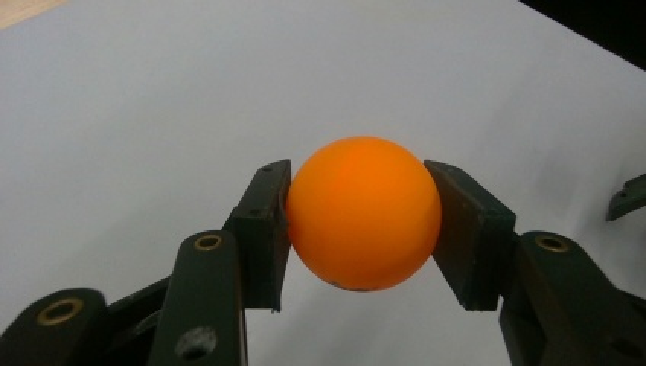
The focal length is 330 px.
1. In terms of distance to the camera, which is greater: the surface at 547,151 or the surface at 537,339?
surface at 547,151
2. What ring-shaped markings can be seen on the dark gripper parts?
Brass-coloured rings
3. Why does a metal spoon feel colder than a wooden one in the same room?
Metal conducts heat away from your hand faster than wood does.
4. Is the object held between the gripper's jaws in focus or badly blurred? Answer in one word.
Focused
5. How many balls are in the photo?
There is one ball in the photo.
